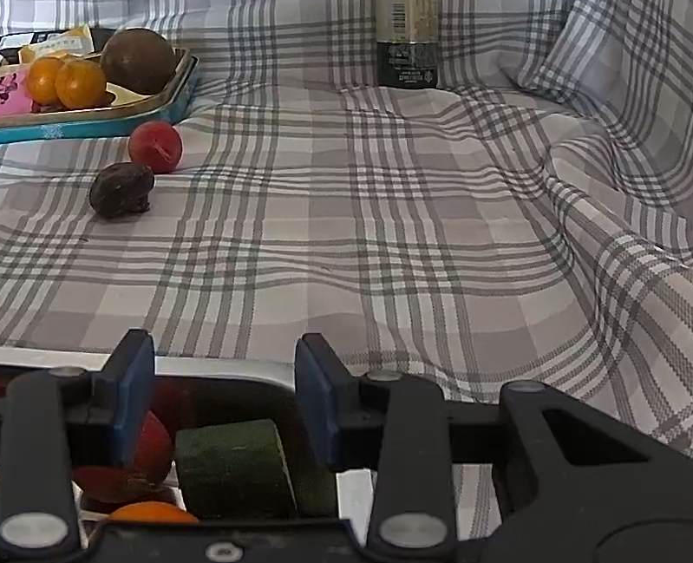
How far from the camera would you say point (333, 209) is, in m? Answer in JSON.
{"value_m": 0.375}

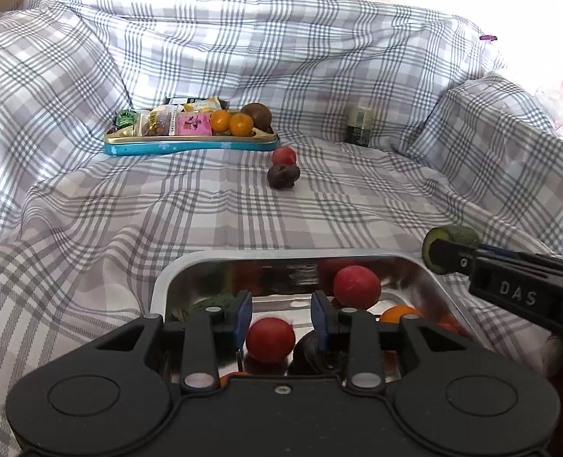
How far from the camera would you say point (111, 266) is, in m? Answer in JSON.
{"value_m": 0.190}

